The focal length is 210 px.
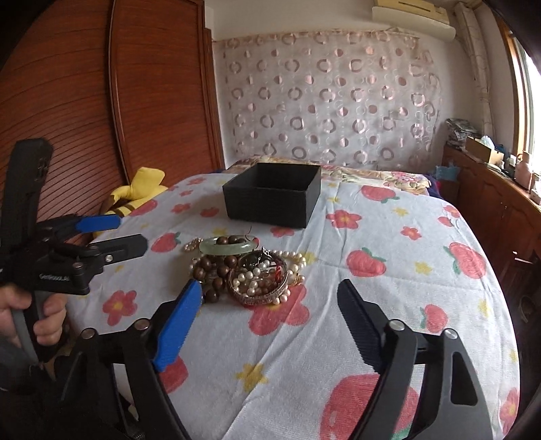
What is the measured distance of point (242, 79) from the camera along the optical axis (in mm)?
1823

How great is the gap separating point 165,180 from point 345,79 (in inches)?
71.34

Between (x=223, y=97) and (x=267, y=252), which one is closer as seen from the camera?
(x=267, y=252)

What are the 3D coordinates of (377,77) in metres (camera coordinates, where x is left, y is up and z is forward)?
(-1.020, 1.424, 1.389)

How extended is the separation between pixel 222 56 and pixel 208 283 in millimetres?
2543

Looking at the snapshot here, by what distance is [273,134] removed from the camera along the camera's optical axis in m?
2.089

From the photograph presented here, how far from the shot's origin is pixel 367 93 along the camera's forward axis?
5.005ft

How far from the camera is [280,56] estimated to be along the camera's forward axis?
1574 mm

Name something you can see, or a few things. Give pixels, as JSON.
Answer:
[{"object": "pale green bangle", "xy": [228, 246]}]

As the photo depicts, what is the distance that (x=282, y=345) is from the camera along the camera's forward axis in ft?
0.499

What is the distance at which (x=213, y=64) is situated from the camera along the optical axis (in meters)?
1.787

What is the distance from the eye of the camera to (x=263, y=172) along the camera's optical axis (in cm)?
39.3

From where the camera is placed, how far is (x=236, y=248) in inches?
8.49

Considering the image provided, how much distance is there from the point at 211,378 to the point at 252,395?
3.5 centimetres

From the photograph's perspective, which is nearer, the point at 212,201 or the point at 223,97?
the point at 212,201

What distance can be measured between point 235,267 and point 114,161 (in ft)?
2.963

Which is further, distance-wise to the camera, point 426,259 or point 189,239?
point 189,239

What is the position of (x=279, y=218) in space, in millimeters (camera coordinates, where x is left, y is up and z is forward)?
(-15, 13, 293)
